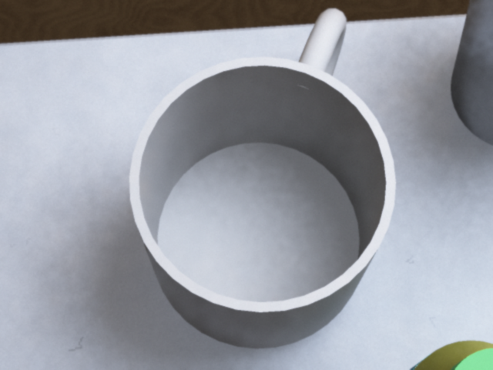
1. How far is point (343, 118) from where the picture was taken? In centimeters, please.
About 35.4 cm.
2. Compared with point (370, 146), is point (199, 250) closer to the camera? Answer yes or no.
No.
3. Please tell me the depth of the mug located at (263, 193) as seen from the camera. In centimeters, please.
About 40.9 cm.
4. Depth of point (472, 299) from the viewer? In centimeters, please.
About 40.1 cm.
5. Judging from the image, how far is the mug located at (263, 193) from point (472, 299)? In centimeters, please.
About 9.0 cm.
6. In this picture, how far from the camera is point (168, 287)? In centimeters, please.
About 35.3 cm.
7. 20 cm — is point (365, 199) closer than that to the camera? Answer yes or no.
No.
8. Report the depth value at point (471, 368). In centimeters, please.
About 29.2 cm.
